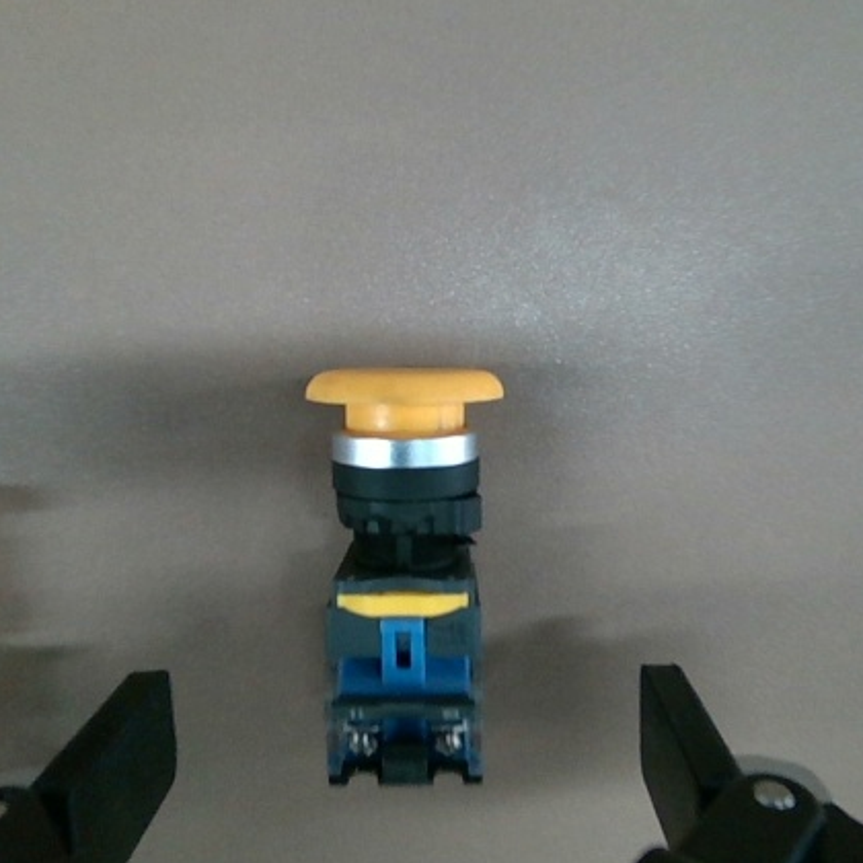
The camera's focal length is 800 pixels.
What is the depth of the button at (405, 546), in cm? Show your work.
Real size ≈ 8.1 cm
Edges: (405, 368), (405, 783)
Apparent size = 783 - 368 = 415 px
Depth = focal length * real size / apparent size = 800 * 8.1 / 415 = 15.6 cm
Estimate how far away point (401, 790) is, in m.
0.184
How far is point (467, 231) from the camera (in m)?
0.177
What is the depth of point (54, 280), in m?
0.174
